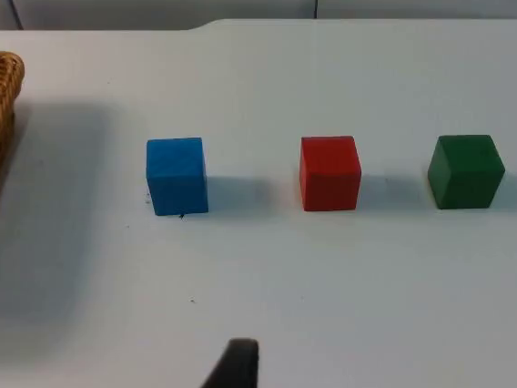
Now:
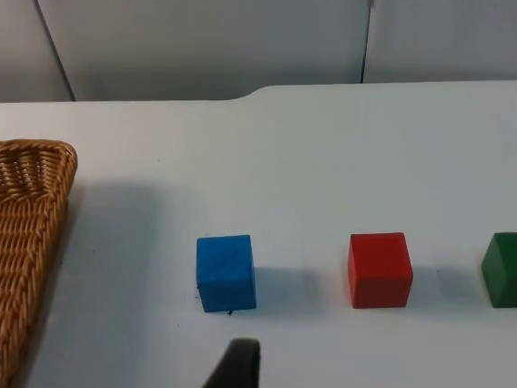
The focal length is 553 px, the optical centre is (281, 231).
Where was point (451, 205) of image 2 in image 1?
[399, 123]
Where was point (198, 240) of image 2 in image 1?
[149, 142]
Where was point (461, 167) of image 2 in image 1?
[410, 91]
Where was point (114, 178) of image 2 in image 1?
[62, 98]
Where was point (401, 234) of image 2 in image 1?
[351, 137]
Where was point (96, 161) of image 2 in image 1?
[45, 83]
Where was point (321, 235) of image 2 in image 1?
[274, 149]
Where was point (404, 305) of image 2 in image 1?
[354, 208]
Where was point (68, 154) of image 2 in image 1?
[15, 63]
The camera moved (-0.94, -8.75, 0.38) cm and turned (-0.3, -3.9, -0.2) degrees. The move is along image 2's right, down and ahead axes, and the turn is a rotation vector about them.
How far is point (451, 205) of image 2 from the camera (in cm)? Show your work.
Match in image 1: (399, 123)
Lens distortion: small
Corrected for the turn = (399, 123) rotated by (0.3, 3.9, 0.2) degrees = (440, 119)
Disparity in y = 119 - 205 = -86 px
Pixels from centre = 119 - 231 = -112 px
Depth = (focal length * move down - pixels from centre * move ahead) / disparity = (553 * (-8.75) - (-112) * 0.38) / (-86) = (-4838.75 - (-42.56)) / (-86) = -4796.19 / (-86) = 55.8 cm
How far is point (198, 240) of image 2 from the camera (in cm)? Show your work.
Match in image 1: (149, 142)
Lens distortion: small
Corrected for the turn = (149, 142) rotated by (0.3, 3.9, 0.2) degrees = (188, 140)
Disparity in y = 140 - 240 = -100 px
Pixels from centre = 140 - 231 = -91 px
Depth = (focal length * move down - pixels from centre * move ahead) / disparity = (553 * (-8.75) - (-91) * 0.38) / (-100) = (-4838.75 - (-34.58)) / (-100) = -4804.17 / (-100) = 48.0 cm
